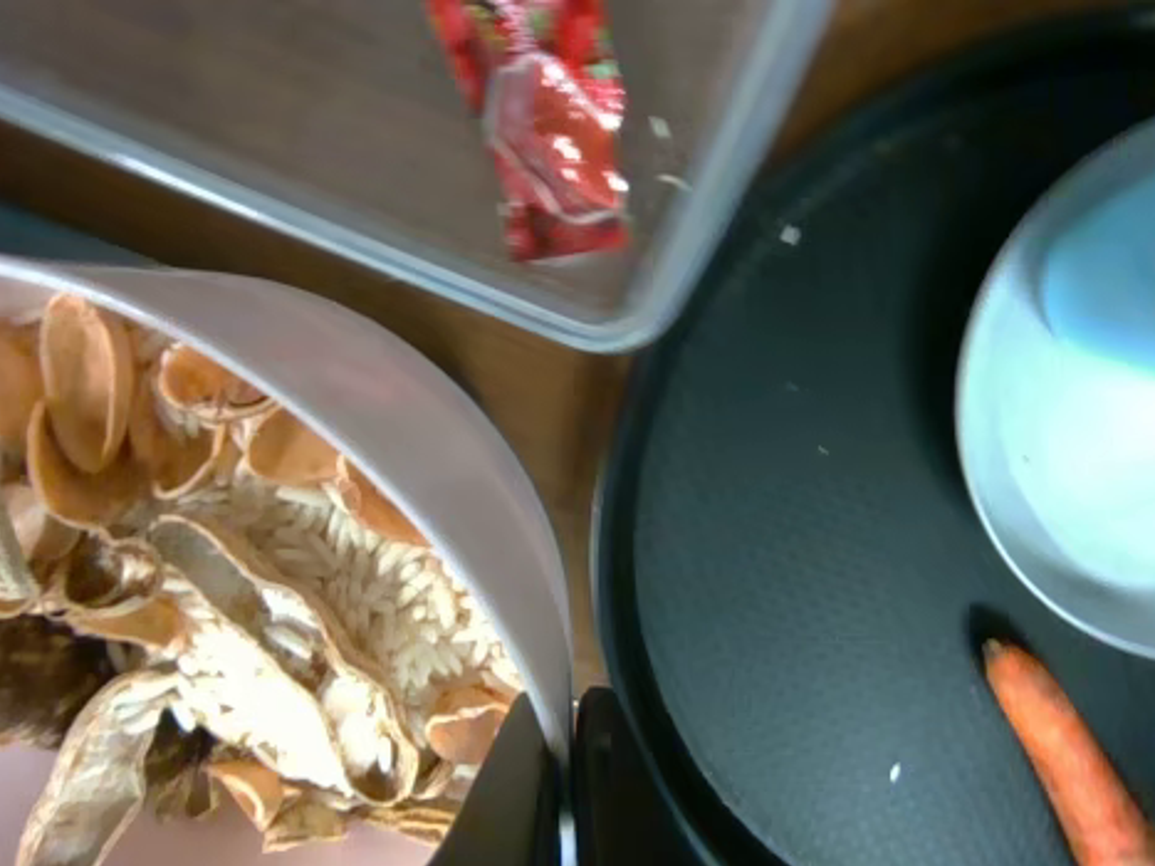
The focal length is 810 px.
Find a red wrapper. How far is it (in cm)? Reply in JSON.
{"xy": [528, 45], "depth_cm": 26.7}
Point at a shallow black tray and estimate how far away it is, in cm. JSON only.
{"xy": [807, 582], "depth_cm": 29.5}
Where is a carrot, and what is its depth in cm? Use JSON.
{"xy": [1114, 842], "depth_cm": 27.8}
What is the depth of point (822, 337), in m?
0.283
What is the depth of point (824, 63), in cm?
27.4
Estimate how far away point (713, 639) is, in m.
0.300
